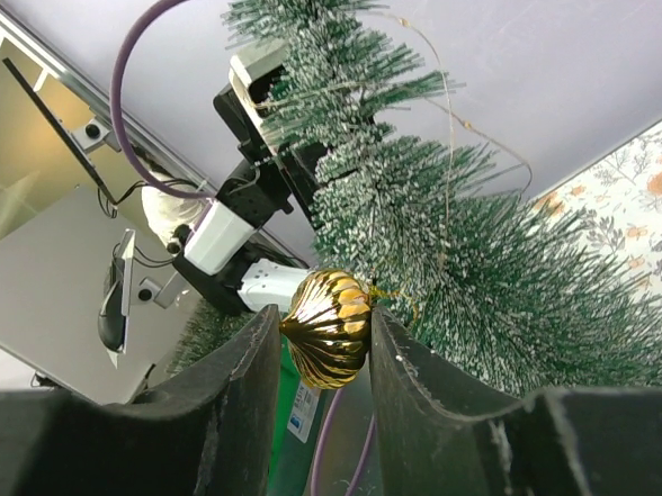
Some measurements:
Q: The surface at <276, 470> to the surface at <413, 453>, how far, in inches? Round it. Just the number.
A: 21
Q: What is the distance between the camera and the surface at <453, 128>, in inches? Round it. Just the number.
A: 27
Q: How far from the surface at <400, 264> is the surface at <198, 248>, in inches? Round it. Just the number.
A: 17
Q: Does the surface at <276, 470> appear deeper in the image than the surface at <211, 187>?
A: no
Q: In this photo, does the surface at <413, 453> lie less than 4 in from the point the shot was taken from?
A: yes
Q: The surface at <79, 327> vs the surface at <400, 264>: is the first one farther from the camera?
A: yes
